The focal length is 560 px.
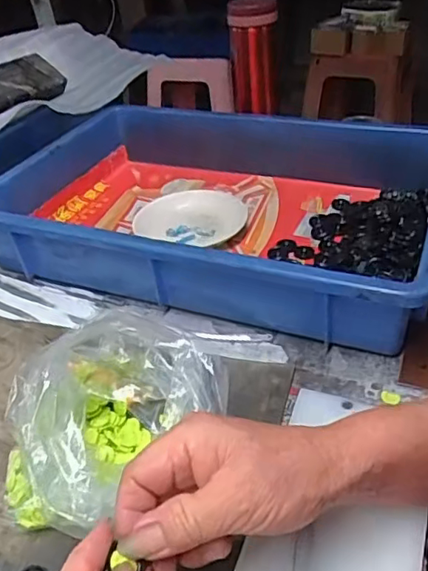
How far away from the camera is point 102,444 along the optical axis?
372mm

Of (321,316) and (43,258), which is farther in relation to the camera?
(43,258)

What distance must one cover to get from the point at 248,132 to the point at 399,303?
1.113 ft

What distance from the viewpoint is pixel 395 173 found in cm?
64.8

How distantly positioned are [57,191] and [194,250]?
0.279 meters

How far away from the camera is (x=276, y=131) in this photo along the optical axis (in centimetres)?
62.8

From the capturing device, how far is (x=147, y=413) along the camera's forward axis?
0.395m

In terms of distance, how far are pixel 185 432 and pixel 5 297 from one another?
329 millimetres

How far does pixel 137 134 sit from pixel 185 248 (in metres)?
0.314

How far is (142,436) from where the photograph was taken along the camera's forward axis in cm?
38.3

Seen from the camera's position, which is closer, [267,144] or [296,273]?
[296,273]

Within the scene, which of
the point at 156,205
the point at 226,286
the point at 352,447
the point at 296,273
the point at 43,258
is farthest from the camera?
the point at 156,205

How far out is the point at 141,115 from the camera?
2.212 ft

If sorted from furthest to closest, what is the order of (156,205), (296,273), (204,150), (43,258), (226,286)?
1. (204,150)
2. (156,205)
3. (43,258)
4. (226,286)
5. (296,273)

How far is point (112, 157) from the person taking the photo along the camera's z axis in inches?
27.72

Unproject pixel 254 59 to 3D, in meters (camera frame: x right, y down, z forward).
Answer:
(0.049, -0.274, 0.674)

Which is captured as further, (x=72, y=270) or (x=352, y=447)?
(x=72, y=270)

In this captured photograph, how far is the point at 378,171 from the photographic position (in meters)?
0.648

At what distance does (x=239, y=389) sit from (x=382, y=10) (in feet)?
4.988

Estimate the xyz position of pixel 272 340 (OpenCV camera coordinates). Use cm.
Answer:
(4.8, 4.5, 45.8)

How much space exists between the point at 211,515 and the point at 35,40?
74.0cm

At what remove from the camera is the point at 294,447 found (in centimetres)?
26.2

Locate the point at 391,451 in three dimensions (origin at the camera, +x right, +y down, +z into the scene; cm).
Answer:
(8.8, 8.2, 27.7)
